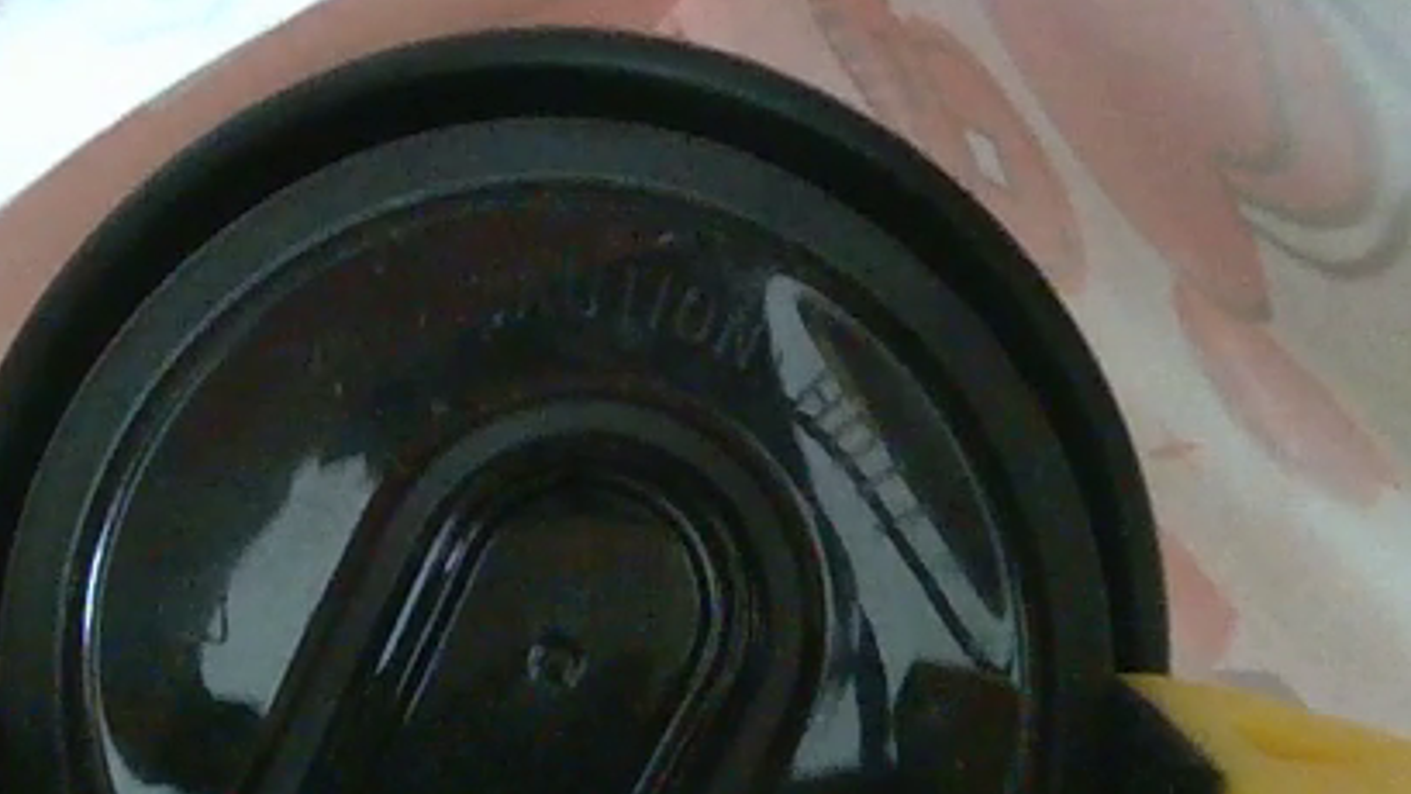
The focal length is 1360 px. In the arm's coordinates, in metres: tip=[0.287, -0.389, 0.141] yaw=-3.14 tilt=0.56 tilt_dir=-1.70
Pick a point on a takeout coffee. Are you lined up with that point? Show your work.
Takeout coffee: pixel (553, 595)
Going straight down, the gripper lands at: (559, 748)
Error right in the image: about 0.000 m
Error up in the image: about 0.011 m
Image right, in the arm's axes = (cos(yaw), sin(yaw)) = (cos(-3.14), sin(-3.14)) = (-1.000, -0.002)
Image up, in the arm's axes = (-sin(yaw), cos(yaw)) = (0.002, -1.000)
Move = error right * image right + error up * image up = 0.000 * (-1.000, -0.002) + 0.011 * (0.002, -1.000) = (0.000, -0.011) m
Target = tip + move = (0.287, -0.389) + (0.000, -0.011) = (0.287, -0.400) m
Distance to move = sqrt(0.000^2 + (-0.011)^2) = 0.011 m
Lined up (within 0.02 m)? 0.011 < 0.02, so yes
